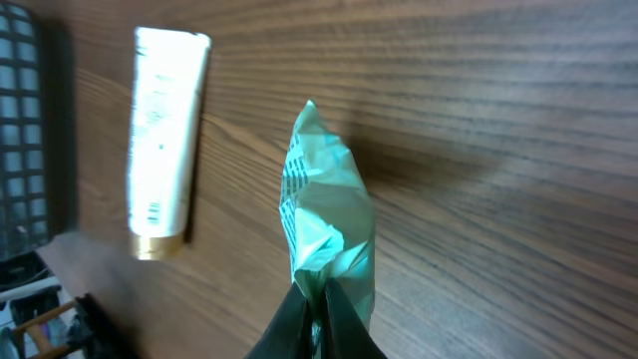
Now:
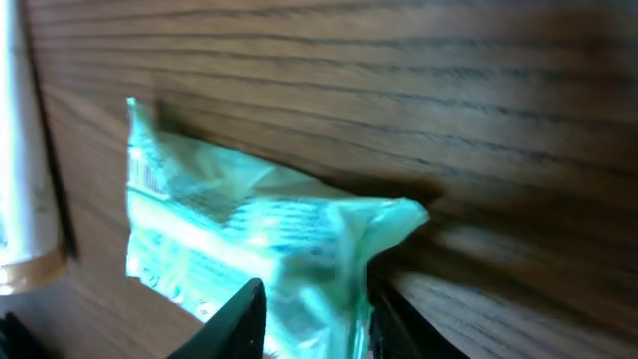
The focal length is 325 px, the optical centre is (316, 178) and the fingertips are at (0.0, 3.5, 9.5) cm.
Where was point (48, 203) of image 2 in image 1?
[186, 197]
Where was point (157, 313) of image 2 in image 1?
[259, 286]
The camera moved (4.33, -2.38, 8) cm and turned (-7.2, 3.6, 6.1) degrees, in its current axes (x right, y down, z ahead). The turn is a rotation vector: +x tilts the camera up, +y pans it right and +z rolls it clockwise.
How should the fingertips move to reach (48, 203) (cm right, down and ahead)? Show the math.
Match in image 1: (186, 197)
Lens distortion: small
Without the rotation = (186, 197) rotated by (7.2, -3.6, -6.1) degrees = (163, 171)
Parallax in x = 163 - 48 = 115 px
Pixels from centre = 163 - 316 = -153 px
Depth = (focal length × move right - pixels from centre × move ahead) / parallax = (325 × 4.33 - (-153) × 8) / 115 = (1407.25 - (-1224)) / 115 = 2631.25 / 115 = 22.9 cm
Right of the camera ≈ -19.2 cm
Down from the camera ≈ 1.9 cm
From the fingertips = (right, down, depth) - fingertips = (-19.2, 1.9, 22.9) - (0.0, 3.5, 9.5) = (-19.2, -1.6, 13.4) cm
Would closing now pinch that exact spot? no
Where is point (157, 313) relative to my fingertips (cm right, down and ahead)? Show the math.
Match in image 1: (259, 286)
Lens distortion: small
Without the rotation = (259, 286) rotated by (7.2, -3.6, -6.1) degrees = (249, 250)
Parallax in x = 249 - 157 = 92 px
Pixels from centre = 249 - 316 = -67 px
Depth = (focal length × move right - pixels from centre × move ahead) / parallax = (325 × 4.33 - (-67) × 8) / 92 = (1407.25 - (-536)) / 92 = 1943.25 / 92 = 21.1 cm
Right of the camera ≈ -10.5 cm
Down from the camera ≈ 9.0 cm
From the fingertips = (right, down, depth) - fingertips = (-10.5, 9.0, 21.1) - (0.0, 3.5, 9.5) = (-10.5, 5.5, 11.6) cm
Would closing now pinch that exact spot? no
